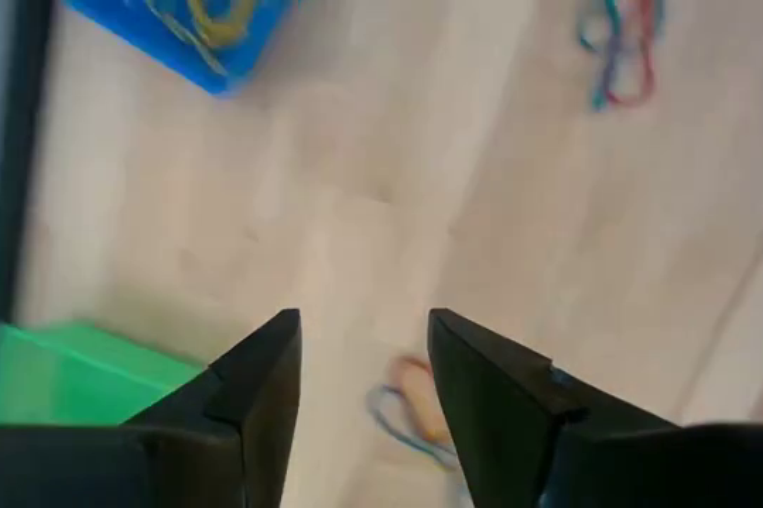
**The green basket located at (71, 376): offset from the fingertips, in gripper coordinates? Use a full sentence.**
It's 0.214 m to the left, 0.157 m down and 0.213 m forward in the gripper's frame.

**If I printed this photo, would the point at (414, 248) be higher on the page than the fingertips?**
Yes.

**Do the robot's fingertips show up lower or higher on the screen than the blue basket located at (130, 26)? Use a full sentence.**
The robot's fingertips are lower in the picture.

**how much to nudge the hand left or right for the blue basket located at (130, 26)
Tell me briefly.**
0.118 m to the left, roughly.

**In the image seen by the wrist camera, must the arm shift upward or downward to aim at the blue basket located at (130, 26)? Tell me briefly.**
I'd say up.

